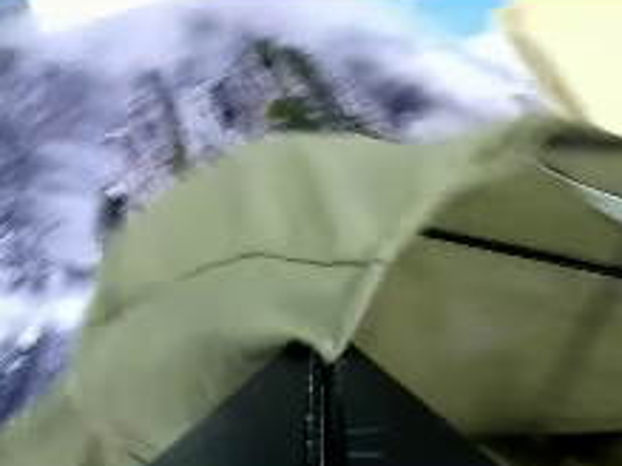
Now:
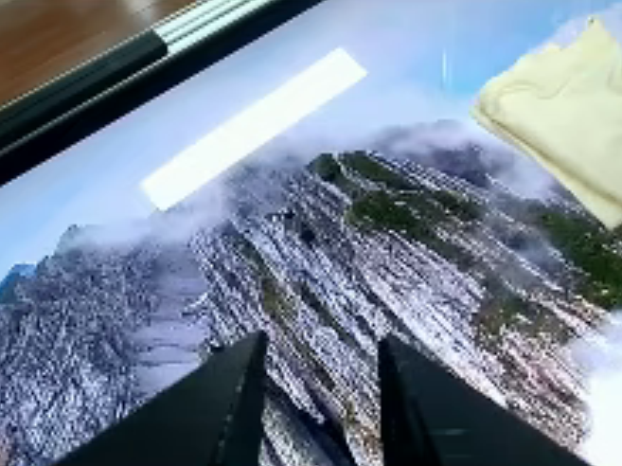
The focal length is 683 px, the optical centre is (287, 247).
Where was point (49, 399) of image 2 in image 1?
out of view
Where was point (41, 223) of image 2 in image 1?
out of view
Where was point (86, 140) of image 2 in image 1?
out of view
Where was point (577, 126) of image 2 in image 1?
[588, 87]
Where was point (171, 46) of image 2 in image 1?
out of view
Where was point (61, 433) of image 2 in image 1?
out of view
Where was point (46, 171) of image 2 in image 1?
out of view
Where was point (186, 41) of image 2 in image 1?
out of view
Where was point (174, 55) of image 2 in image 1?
out of view
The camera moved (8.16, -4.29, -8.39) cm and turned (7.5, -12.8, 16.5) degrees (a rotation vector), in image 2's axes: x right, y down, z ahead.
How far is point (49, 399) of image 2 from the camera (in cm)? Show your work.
In image 1: out of view, so can't triangulate
Depth by eye ≈ 57.2 cm
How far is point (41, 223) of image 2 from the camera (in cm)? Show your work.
In image 1: out of view, so can't triangulate
Depth by eye ≈ 70.2 cm
